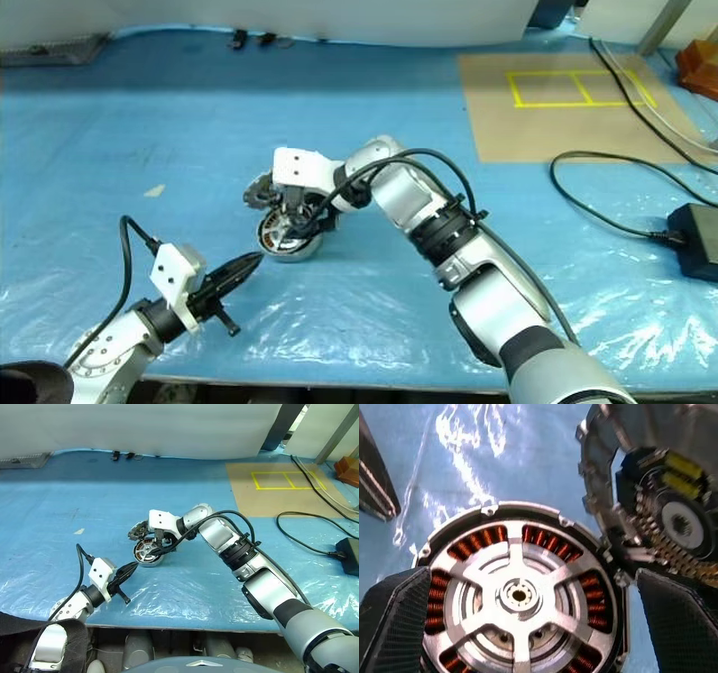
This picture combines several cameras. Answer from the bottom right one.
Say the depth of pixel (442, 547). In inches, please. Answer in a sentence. Pixel (442, 547) has a depth from the camera of 5.8 in.
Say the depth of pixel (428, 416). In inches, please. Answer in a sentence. Pixel (428, 416) has a depth from the camera of 8.4 in.
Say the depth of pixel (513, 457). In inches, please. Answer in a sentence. Pixel (513, 457) has a depth from the camera of 8.4 in.
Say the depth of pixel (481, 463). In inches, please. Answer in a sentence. Pixel (481, 463) has a depth from the camera of 8.1 in.
